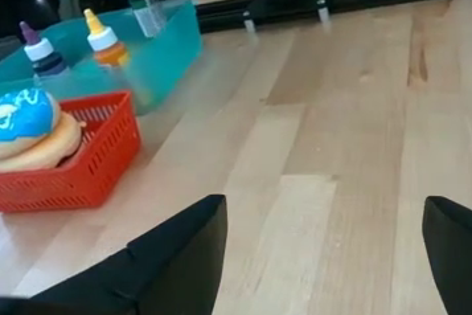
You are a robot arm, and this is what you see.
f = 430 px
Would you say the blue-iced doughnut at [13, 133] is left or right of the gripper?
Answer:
Left.
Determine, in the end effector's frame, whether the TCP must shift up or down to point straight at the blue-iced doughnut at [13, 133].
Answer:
Down.
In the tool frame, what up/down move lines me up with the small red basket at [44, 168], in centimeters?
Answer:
Down by 8.5 cm.
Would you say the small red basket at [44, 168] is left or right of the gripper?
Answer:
Left.
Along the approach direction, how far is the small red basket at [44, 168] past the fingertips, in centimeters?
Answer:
22.3 cm.
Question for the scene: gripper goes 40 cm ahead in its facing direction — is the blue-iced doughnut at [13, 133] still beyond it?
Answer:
Nope.
